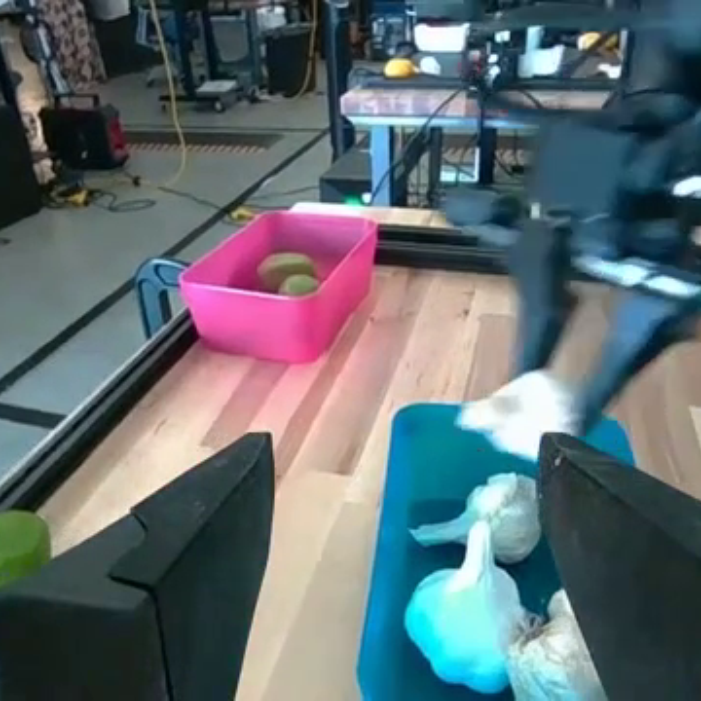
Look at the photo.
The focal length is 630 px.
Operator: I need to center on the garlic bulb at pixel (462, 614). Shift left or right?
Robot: Right.
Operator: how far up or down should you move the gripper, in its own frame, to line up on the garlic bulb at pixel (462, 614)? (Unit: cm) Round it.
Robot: 14 cm down.
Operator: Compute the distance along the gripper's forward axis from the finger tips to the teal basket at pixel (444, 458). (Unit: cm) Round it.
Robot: Roughly 24 cm.
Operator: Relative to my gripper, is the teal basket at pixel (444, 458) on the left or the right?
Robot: Right.
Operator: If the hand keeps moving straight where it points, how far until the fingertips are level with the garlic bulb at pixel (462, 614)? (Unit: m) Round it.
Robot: Roughly 0.12 m.
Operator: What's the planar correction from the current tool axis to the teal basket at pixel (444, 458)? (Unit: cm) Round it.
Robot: 4 cm right; 13 cm down.
